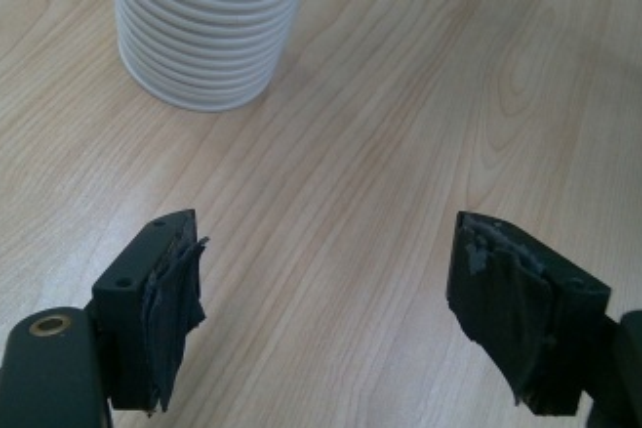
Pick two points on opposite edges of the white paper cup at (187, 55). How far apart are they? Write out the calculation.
Actual size ≈ 6.6 cm
Opposite edges: (121, 55), (278, 55)
Size in pixels = 278 - 121 = 157 px
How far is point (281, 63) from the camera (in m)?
0.210
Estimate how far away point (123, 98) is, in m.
0.179
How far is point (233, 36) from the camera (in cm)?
15.3
